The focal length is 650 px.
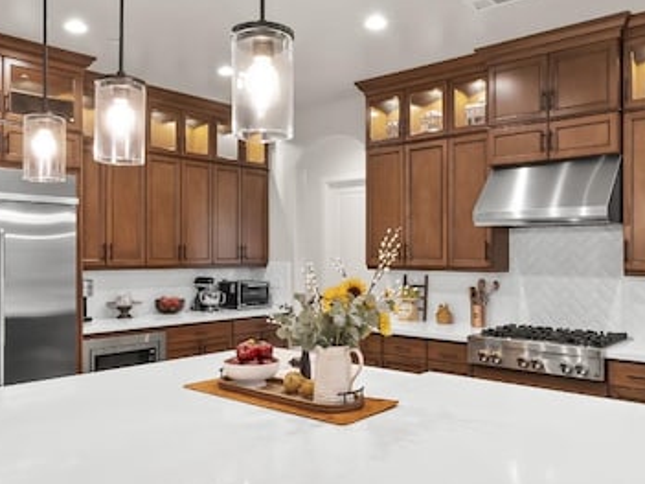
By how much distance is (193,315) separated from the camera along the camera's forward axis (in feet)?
17.4

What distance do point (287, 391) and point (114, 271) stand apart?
11.6 feet

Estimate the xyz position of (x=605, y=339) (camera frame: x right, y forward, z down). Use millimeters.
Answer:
(1660, 3810, 574)

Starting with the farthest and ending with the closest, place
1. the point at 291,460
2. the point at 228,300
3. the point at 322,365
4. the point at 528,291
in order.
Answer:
the point at 228,300, the point at 528,291, the point at 322,365, the point at 291,460

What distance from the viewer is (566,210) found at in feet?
12.6

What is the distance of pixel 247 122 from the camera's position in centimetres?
167

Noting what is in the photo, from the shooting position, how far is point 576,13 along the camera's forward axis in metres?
3.68

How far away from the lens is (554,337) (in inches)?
155

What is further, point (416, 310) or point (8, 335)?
point (416, 310)

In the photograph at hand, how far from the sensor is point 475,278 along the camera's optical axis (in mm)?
4799

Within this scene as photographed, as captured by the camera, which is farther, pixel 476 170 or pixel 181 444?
pixel 476 170

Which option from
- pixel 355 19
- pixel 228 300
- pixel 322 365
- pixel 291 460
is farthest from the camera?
pixel 228 300

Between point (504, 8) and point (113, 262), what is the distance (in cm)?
321

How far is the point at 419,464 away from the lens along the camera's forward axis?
150 cm

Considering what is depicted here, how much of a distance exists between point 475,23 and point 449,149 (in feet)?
3.33

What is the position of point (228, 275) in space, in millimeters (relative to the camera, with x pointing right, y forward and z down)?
(-880, 6131, 316)

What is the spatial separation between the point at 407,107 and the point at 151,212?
214 centimetres

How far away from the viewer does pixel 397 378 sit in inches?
98.4

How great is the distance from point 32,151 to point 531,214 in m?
2.82

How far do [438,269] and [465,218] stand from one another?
43cm

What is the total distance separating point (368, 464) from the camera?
1498 mm

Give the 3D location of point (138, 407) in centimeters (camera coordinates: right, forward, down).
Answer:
(-58, 205, 52)
